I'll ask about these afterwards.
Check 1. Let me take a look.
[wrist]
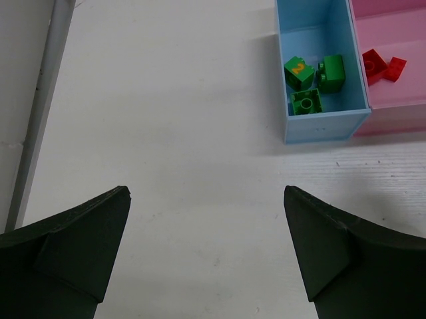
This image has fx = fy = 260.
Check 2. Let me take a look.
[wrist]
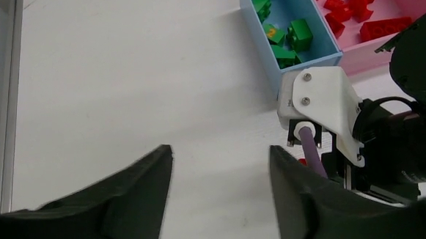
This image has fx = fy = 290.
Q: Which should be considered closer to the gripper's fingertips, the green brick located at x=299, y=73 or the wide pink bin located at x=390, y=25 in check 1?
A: green brick
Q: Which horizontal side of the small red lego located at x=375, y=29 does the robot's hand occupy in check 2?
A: left
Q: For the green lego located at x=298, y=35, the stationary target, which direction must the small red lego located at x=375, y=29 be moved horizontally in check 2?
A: left
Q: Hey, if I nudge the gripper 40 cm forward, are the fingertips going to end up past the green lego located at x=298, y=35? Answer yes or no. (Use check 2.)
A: Yes.
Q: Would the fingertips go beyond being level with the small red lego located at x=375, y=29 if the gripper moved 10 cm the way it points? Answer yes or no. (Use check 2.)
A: No.
